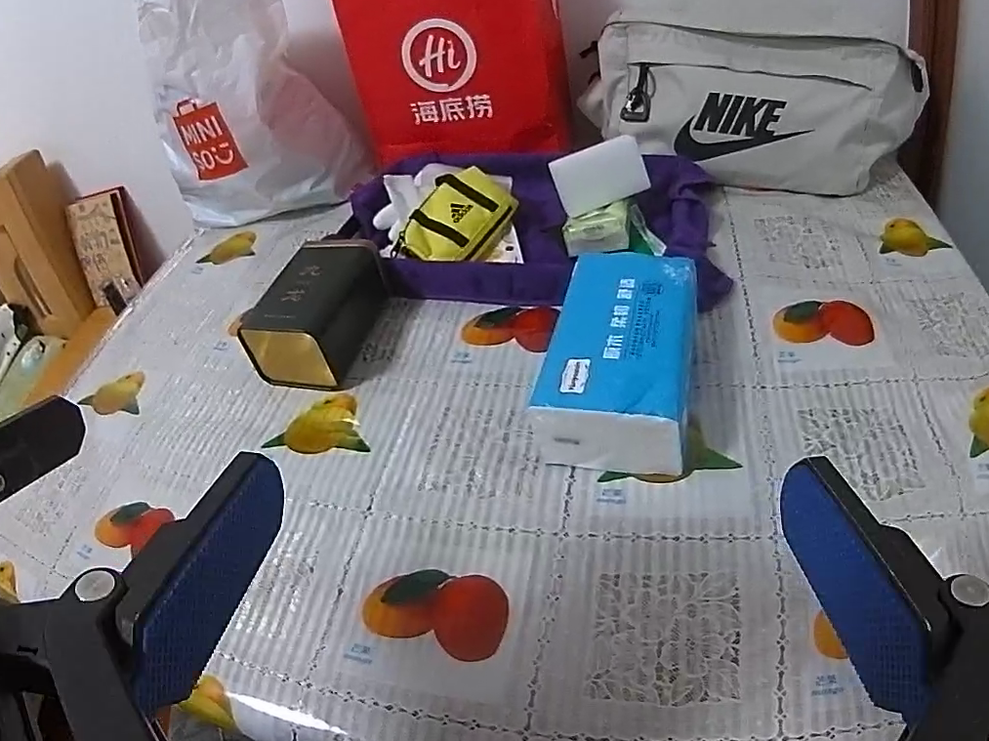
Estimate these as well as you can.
If you spun the picture half a turn, which of the blue tissue pack or the white sponge block at (594,177) would sit higher in the frame? Return JSON.
=> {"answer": "the blue tissue pack"}
With y measured upward from the image's bottom edge, is the y of the blue tissue pack less than the y of the white sponge block at (594,177)? Return JSON.
=> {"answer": "yes"}
